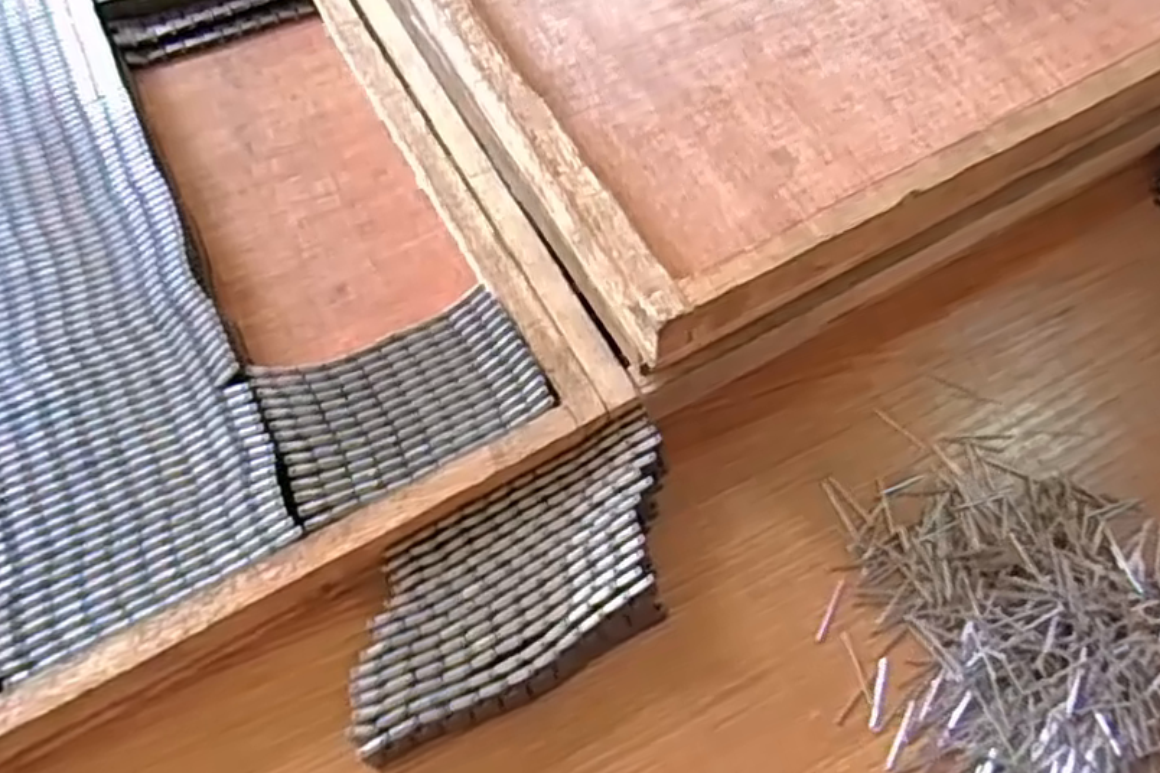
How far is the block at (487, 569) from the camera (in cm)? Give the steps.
Endpoints: (645, 415), (363, 760)
Real span: about 13.6 cm
Apparent span = sqrt((645 - 363)^2 + (760 - 415)^2) = 446 px
Focal length: about 910 px
Distance from the camera = focal length * real span / apparent span = 910 * 13.6 / 446 = 27.7 cm
